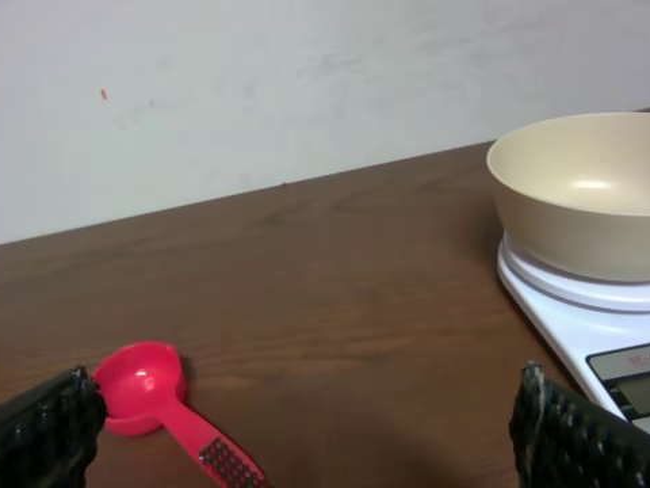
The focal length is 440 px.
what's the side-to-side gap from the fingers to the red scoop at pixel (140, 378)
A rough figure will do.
That's 13 cm to the left.
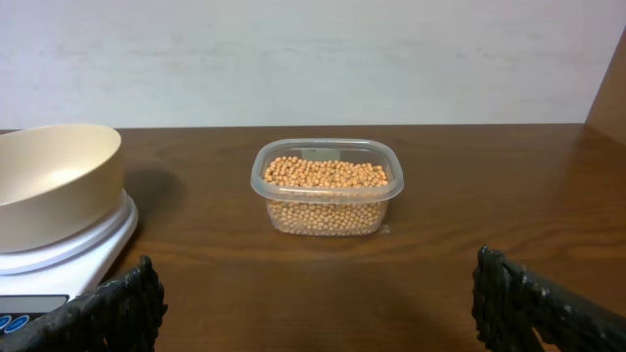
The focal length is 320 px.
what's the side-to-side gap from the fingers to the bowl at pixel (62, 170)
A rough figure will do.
That's 29 cm to the left.
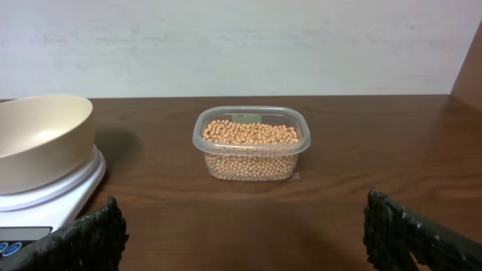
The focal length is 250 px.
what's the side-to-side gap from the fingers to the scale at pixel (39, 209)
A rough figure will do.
That's 23 cm to the left.
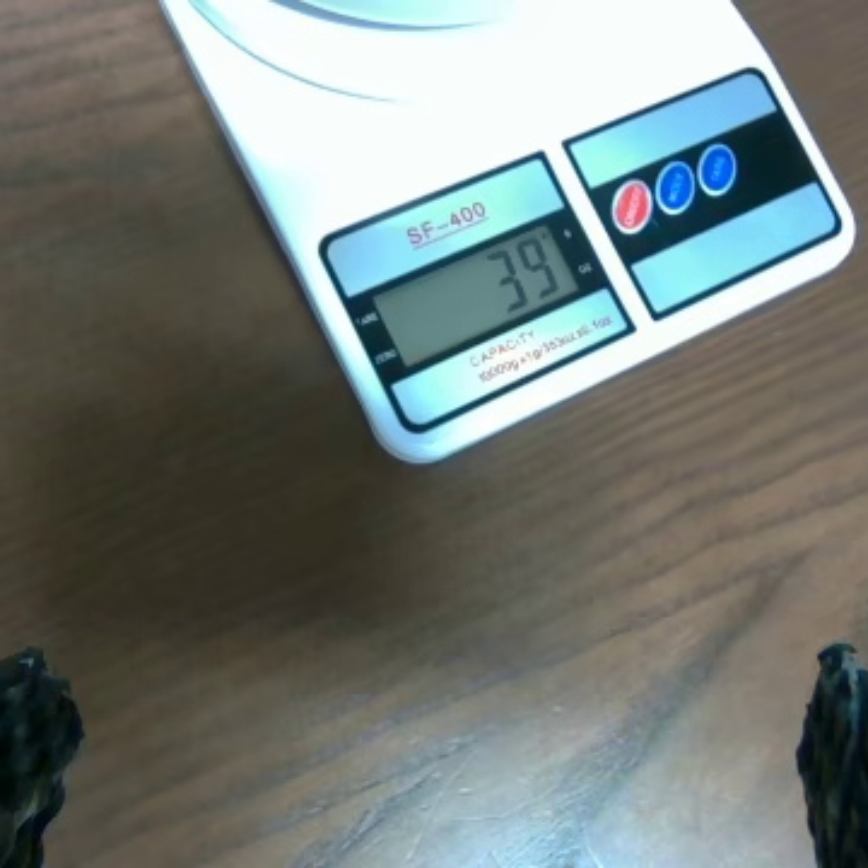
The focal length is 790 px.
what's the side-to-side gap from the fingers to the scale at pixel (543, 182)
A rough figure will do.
That's 3 cm to the right.
